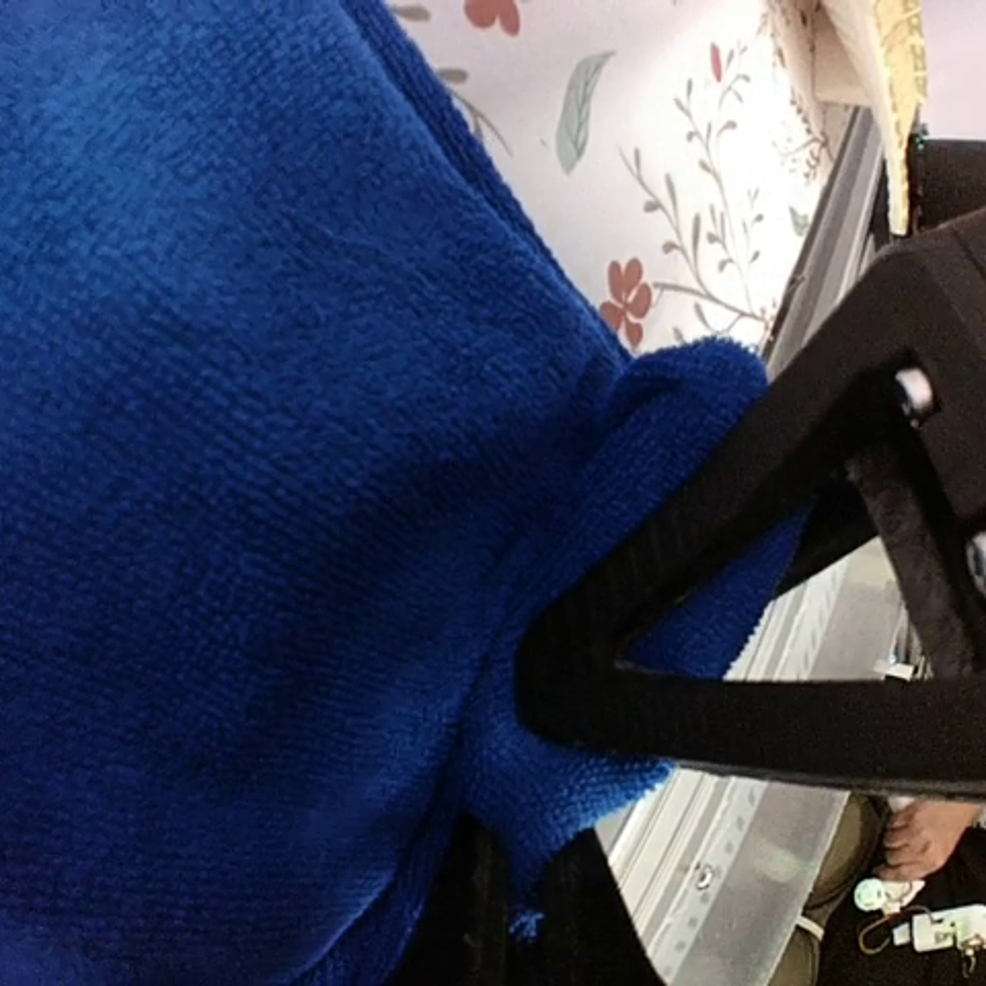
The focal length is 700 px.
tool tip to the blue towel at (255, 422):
6.9 cm
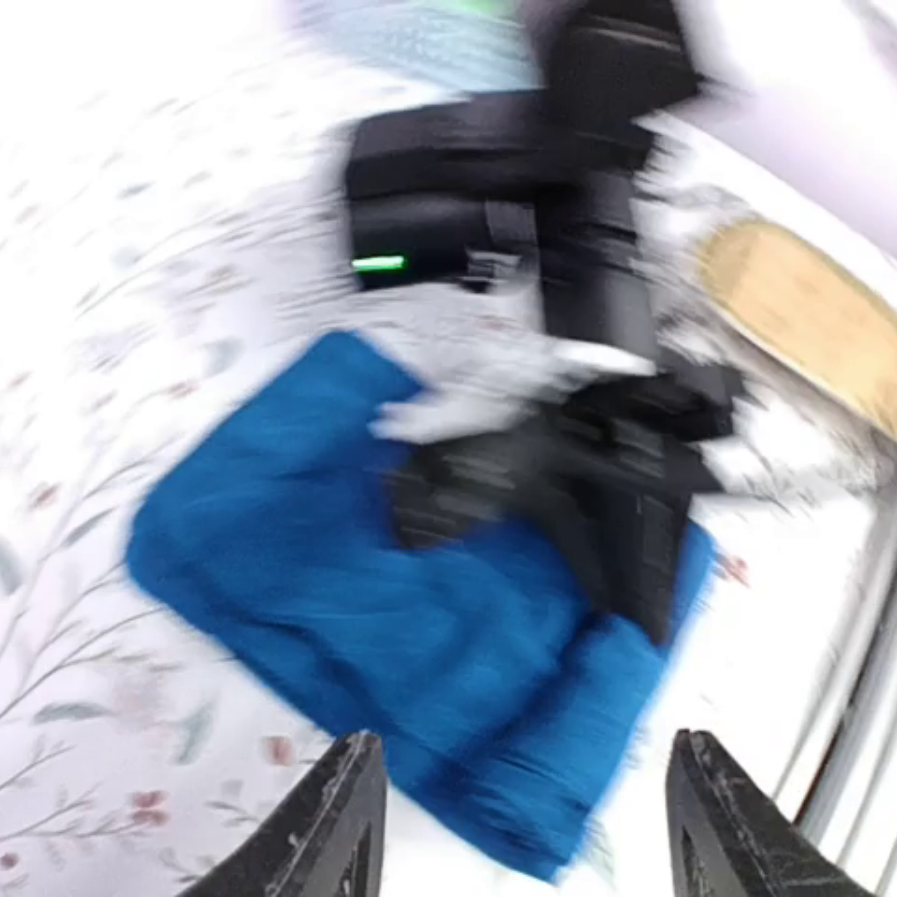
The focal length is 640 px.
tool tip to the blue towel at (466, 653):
13.1 cm
